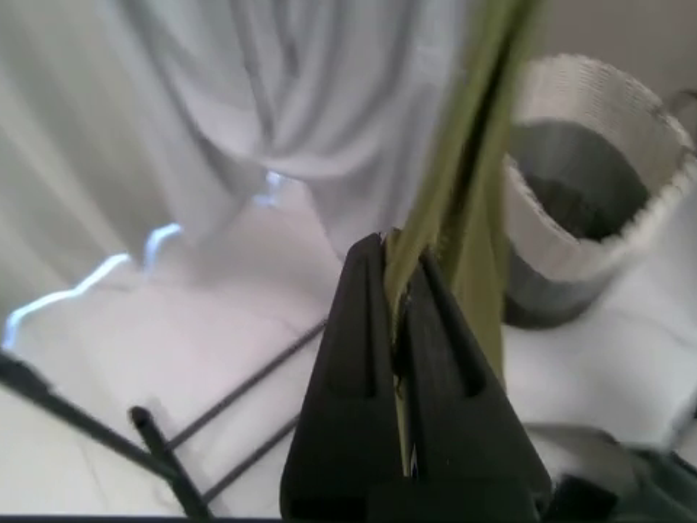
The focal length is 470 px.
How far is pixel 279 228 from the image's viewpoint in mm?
1363

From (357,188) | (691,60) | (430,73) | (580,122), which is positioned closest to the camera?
(430,73)

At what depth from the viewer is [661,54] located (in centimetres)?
131.6

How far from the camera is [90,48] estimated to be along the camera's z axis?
38.04 inches

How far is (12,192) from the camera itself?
1032mm

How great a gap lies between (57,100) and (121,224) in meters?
0.35

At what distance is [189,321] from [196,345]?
0.248 feet

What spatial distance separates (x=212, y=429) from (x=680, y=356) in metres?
1.02

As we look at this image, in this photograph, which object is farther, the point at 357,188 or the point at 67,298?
the point at 67,298

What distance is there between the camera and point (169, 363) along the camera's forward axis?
112.0 centimetres

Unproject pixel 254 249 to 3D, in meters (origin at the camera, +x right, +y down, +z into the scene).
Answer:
(-0.264, -0.034, 1.323)

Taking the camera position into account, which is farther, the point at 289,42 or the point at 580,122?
the point at 580,122

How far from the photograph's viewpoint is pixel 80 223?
118.1cm

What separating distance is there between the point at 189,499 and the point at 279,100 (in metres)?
0.78

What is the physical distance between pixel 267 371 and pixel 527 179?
78.7 centimetres

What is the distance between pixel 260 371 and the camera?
1.08 m

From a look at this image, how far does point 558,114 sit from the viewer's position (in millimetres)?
1066

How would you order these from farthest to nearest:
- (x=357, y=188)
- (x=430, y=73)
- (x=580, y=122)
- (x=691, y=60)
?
(x=691, y=60)
(x=580, y=122)
(x=357, y=188)
(x=430, y=73)

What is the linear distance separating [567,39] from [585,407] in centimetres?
116.7

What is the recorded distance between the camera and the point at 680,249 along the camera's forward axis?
1.18 metres

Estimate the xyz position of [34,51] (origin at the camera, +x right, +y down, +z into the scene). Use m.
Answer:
(-0.619, -0.414, 0.911)

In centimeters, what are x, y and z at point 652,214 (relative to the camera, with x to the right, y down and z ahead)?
(47.4, -7.4, 73.6)

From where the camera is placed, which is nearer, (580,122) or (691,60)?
(580,122)
